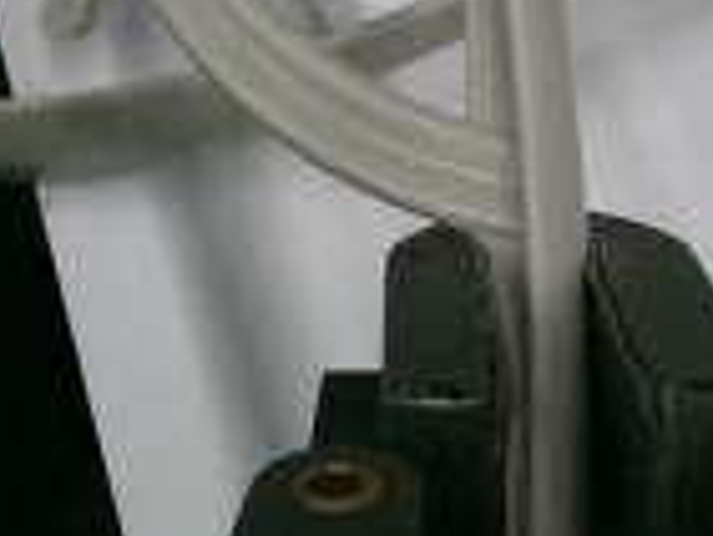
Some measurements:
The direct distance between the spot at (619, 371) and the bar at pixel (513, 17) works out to 33 millimeters.
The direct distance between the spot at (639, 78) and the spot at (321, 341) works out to 75 millimeters.
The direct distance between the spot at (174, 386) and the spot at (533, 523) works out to 113 millimeters.
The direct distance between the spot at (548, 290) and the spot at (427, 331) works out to 13 millimeters.
